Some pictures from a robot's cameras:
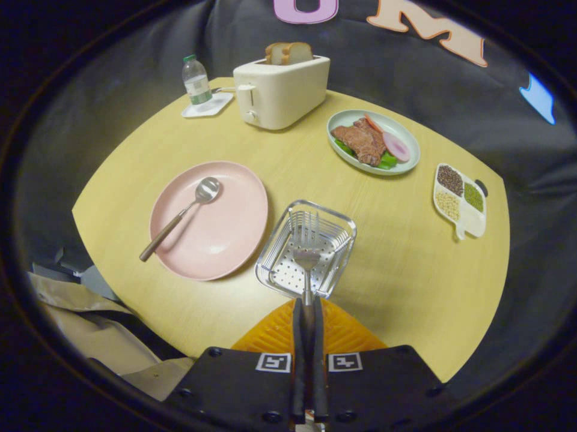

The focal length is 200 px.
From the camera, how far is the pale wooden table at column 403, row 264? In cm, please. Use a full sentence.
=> The depth of the pale wooden table at column 403, row 264 is 25.7 cm.
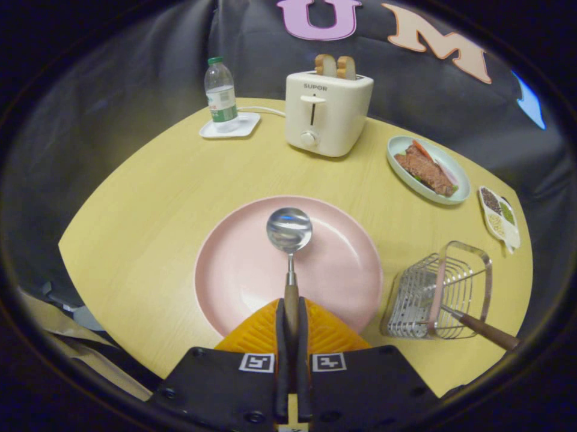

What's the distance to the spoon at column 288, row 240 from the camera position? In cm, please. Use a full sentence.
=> The spoon at column 288, row 240 has a depth from the camera of 19.2 cm.
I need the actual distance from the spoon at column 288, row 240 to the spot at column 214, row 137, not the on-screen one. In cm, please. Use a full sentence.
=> The distance separating the spoon at column 288, row 240 and the spot at column 214, row 137 is roughly 36.3 cm.
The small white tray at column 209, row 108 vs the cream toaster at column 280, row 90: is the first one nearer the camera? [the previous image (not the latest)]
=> no
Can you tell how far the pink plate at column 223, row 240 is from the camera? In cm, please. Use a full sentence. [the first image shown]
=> The pink plate at column 223, row 240 appears at a camera distance of 28.7 cm.
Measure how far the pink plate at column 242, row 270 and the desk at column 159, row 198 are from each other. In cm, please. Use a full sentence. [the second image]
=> The real-world distance between the pink plate at column 242, row 270 and the desk at column 159, row 198 is approximately 23.1 cm.
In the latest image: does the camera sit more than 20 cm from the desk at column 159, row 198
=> yes
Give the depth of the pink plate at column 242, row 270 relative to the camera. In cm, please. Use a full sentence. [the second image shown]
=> The pink plate at column 242, row 270 appears at a camera distance of 21.8 cm.
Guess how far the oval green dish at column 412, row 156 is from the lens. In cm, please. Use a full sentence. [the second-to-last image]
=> Judging by eye, the oval green dish at column 412, row 156 is 32.8 cm from the camera.
